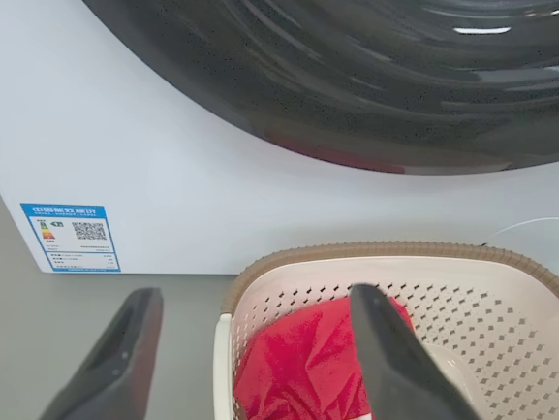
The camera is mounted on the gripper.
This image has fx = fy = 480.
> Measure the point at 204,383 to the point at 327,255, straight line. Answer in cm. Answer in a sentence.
The point at 327,255 lies at a distance from the point at 204,383 of about 18.2 cm.
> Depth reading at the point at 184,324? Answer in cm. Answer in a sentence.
The distance from the camera to the point at 184,324 is 48.2 cm.
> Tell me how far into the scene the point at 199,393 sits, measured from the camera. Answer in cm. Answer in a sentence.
Looking through the camera, the point at 199,393 is about 44.0 cm away.
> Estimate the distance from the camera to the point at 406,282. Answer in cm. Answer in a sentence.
Seen from the camera, the point at 406,282 lies at a depth of 42.3 cm.
